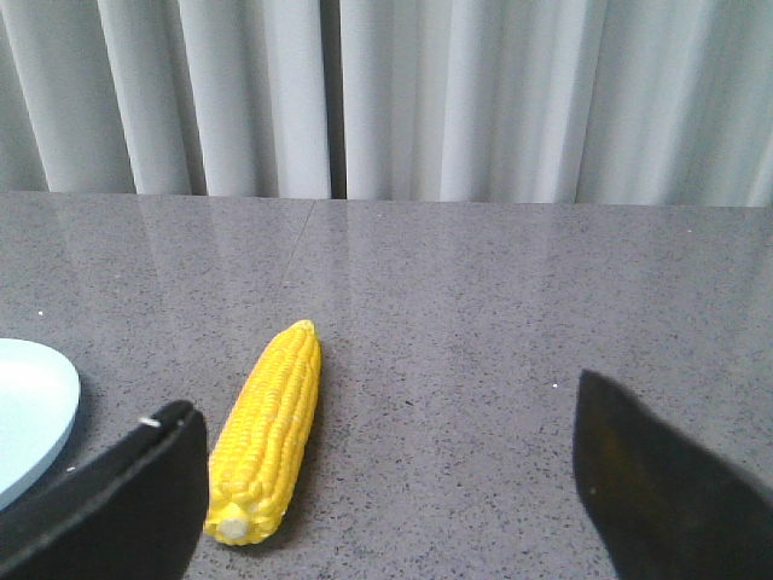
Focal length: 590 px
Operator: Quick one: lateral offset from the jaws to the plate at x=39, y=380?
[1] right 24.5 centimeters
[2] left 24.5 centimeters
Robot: 2
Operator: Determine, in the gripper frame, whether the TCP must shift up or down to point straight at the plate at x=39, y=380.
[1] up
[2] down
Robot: 2
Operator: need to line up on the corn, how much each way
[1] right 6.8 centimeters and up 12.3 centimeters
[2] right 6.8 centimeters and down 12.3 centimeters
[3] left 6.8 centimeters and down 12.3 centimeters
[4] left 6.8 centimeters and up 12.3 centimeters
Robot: 3
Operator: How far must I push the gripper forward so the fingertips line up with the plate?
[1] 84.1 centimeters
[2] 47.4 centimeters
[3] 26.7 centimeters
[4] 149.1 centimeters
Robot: 3
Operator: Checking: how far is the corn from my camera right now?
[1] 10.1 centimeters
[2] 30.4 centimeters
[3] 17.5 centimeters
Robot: 2
